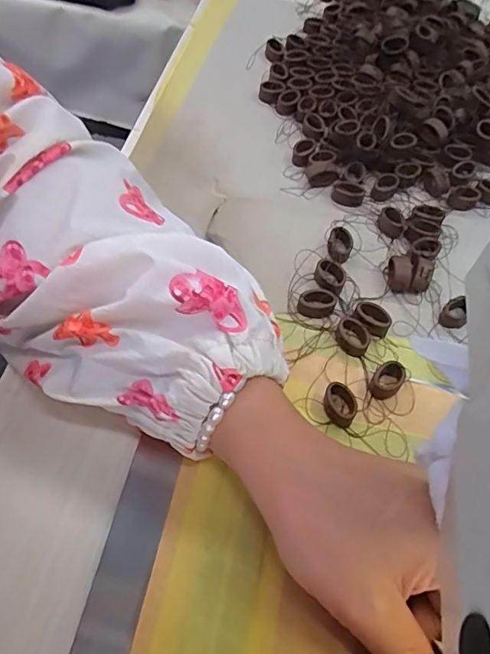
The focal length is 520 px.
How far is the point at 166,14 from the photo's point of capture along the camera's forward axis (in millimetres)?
626

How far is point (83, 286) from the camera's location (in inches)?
7.99

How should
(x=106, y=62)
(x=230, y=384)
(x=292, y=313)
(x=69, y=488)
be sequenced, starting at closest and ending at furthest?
1. (x=230, y=384)
2. (x=69, y=488)
3. (x=292, y=313)
4. (x=106, y=62)

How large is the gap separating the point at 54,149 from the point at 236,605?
8.12 inches

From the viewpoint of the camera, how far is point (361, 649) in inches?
8.02

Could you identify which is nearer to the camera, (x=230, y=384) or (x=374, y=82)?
(x=230, y=384)

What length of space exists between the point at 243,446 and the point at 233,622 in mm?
72

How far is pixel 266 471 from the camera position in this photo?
0.194 m

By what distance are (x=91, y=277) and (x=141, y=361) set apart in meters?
0.038

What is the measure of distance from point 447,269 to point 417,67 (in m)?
0.213

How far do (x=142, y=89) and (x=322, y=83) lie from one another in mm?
275

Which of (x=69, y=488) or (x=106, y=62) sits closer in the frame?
(x=69, y=488)

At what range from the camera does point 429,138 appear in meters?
0.375

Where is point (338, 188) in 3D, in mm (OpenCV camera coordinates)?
(63, -93, 346)

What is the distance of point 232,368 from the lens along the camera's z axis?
0.198 m

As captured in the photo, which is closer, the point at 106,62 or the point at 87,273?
the point at 87,273

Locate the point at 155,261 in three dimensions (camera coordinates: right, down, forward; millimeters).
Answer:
(-34, -25, 195)

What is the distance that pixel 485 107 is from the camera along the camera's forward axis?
394 millimetres

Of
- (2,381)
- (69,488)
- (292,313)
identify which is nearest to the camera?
(69,488)

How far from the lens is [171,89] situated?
1.317 ft

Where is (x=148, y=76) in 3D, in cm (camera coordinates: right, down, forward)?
(-10.9, -28.3, 58.5)

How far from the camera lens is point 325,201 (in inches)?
13.63

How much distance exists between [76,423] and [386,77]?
1.170 feet
